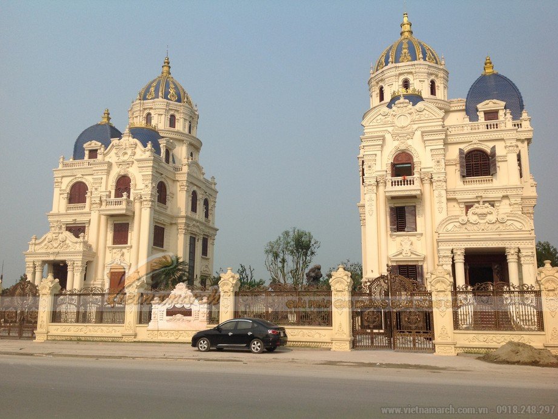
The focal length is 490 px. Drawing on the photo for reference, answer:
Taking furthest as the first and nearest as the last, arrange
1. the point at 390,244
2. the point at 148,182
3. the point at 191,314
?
the point at 148,182
the point at 390,244
the point at 191,314

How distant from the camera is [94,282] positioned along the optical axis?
117 feet

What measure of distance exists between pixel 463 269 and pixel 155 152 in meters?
24.9

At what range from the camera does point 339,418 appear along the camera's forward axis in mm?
6660

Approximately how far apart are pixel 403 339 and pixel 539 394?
8226mm

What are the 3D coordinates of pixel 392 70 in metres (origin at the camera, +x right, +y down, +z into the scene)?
(8.63, -10.60, 37.03)

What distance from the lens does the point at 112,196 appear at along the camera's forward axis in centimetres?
3722

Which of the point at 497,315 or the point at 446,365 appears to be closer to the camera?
the point at 446,365

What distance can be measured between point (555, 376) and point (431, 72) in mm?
29126

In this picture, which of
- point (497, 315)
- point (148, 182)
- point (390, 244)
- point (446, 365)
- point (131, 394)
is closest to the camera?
point (131, 394)

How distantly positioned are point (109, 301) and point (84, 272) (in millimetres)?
16808

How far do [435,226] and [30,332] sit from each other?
2156 cm

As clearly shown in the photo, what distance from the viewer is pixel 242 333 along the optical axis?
52.9ft

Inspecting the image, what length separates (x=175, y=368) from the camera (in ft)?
39.5

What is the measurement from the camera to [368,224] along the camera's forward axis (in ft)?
94.3

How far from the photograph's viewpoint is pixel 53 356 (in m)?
15.7

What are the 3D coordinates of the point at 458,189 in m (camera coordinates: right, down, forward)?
(10.76, -1.17, 29.09)

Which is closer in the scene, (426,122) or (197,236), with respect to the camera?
(426,122)

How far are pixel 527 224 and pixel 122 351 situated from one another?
20.1m

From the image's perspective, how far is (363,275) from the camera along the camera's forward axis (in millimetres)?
28797

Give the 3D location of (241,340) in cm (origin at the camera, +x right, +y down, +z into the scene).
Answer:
(-124, 432, 1606)

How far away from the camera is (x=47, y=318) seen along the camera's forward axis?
21.2 m
